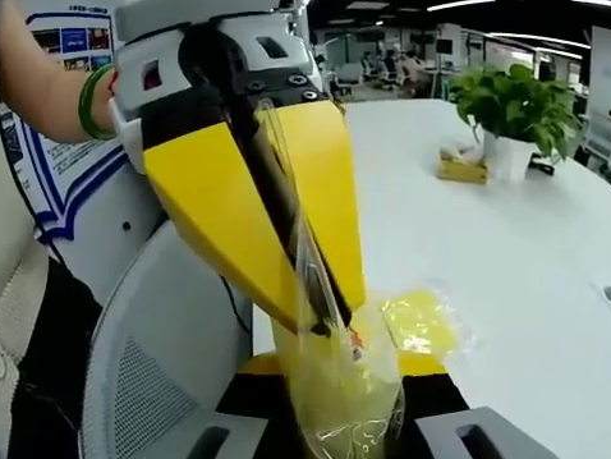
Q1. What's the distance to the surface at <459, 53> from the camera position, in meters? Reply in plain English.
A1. The estimated depth of the surface at <459, 53> from the camera is 3.977 m.

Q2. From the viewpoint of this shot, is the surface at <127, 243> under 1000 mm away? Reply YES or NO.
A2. NO

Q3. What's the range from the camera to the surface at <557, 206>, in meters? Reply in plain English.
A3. The surface at <557, 206> has a depth from the camera of 0.449 m.

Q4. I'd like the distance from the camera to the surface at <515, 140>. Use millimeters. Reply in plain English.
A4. From the lens, the surface at <515, 140> is about 481 mm away.

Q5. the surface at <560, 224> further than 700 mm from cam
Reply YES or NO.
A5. NO

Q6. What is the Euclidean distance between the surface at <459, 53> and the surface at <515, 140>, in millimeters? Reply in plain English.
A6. From the surface at <459, 53> to the surface at <515, 140> it is 5511 mm.

